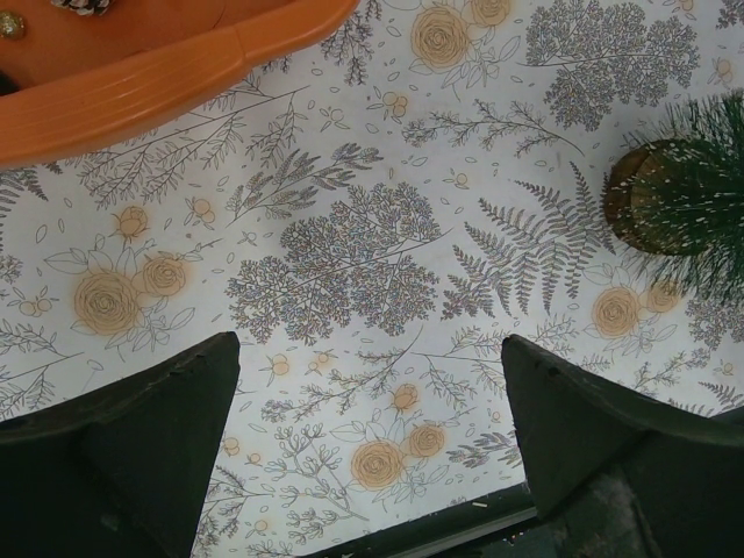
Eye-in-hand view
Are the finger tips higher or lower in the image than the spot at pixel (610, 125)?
Lower.
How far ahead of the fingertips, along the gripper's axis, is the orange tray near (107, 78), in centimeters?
About 9.3 centimeters.
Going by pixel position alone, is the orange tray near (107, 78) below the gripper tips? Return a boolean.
False.
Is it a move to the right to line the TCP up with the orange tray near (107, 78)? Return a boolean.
False
